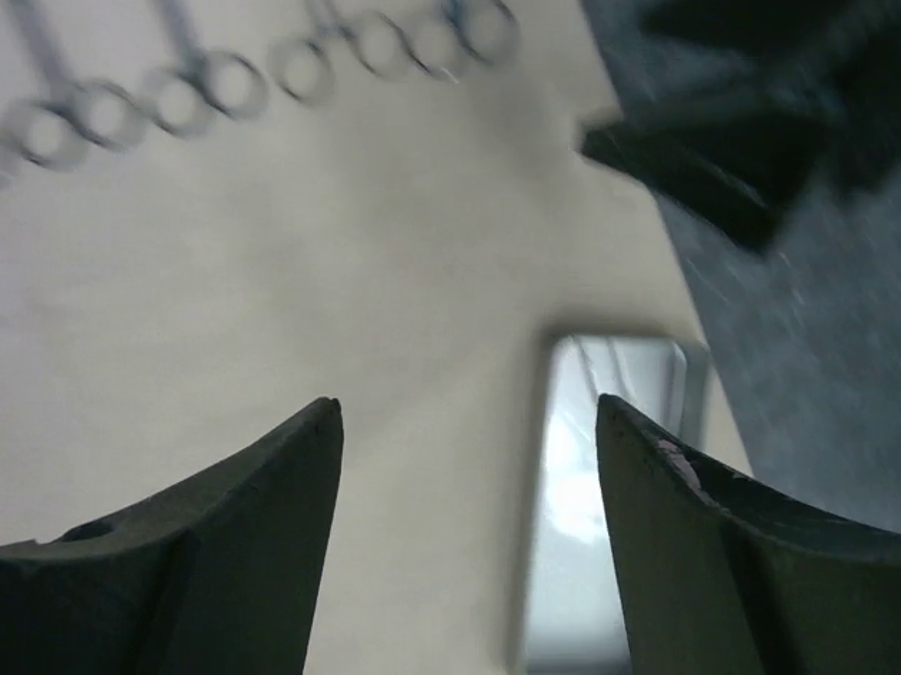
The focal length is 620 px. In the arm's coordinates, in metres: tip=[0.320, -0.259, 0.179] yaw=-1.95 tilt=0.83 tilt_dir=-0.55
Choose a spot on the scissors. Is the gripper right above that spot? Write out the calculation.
Scissors: at (202, 62)
Spot straight below the gripper: (407, 350)
Gap right in the image ~ -0.093 m
Gap up in the image ~ 0.133 m
Image right, in the arm's axes = (cos(yaw), sin(yaw)) = (cos(-1.95), sin(-1.95)) = (-0.370, -0.929)
Image up, in the arm's axes = (-sin(yaw), cos(yaw)) = (0.929, -0.370)
Move = gap right * image right + gap up * image up = -0.093 * (-0.370, -0.929) + 0.133 * (0.929, -0.370) = (0.158, 0.037) m
Goal = tip + move = (0.320, -0.259) + (0.158, 0.037) = (0.478, -0.222) m
Distance to move = sqrt(0.158**2 + 0.037**2) = 0.162 m
Lined up (within 0.02 m)? 0.162 >= 0.02, so no
